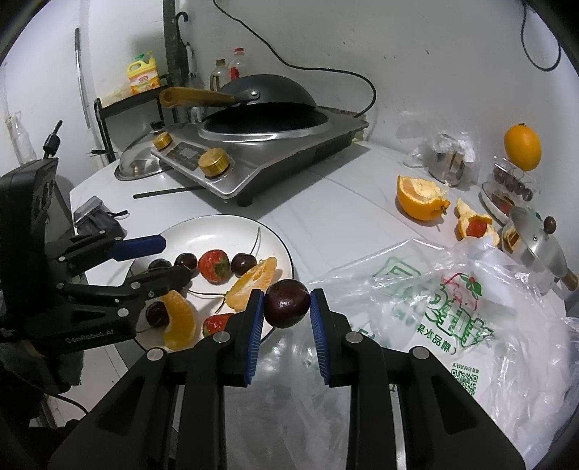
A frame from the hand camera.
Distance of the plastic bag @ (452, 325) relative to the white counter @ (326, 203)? 25.3 cm
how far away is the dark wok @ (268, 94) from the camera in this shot 40.2 cm
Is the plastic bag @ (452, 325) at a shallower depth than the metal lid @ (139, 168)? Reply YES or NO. YES
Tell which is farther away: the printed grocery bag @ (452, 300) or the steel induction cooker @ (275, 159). the steel induction cooker
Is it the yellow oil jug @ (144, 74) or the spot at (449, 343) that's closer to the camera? the spot at (449, 343)
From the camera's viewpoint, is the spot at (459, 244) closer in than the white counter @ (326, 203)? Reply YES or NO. YES
